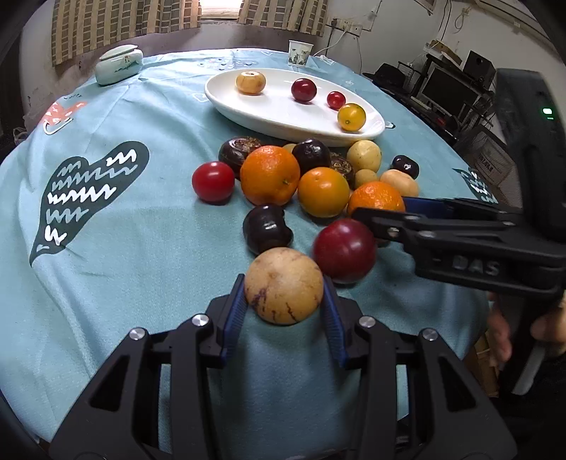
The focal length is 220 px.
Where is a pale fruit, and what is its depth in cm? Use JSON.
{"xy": [283, 286], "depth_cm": 9.7}
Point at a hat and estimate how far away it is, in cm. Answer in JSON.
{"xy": [387, 72], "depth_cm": 99.1}
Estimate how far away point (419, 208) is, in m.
0.150
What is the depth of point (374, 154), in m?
0.195
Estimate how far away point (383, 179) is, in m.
0.185
